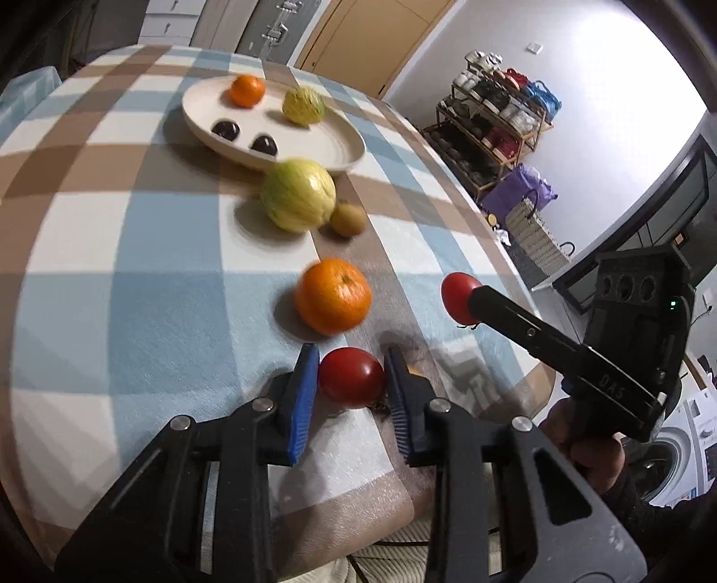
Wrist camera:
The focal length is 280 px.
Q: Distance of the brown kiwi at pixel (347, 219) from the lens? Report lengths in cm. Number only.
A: 19.9
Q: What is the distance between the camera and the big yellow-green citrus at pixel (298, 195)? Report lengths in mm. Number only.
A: 157
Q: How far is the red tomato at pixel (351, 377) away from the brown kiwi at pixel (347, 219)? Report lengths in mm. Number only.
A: 120
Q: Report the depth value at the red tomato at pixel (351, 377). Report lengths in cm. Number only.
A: 11.8
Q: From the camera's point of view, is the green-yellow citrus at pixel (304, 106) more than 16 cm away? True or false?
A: True.
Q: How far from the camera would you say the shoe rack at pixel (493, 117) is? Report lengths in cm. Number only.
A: 136.5
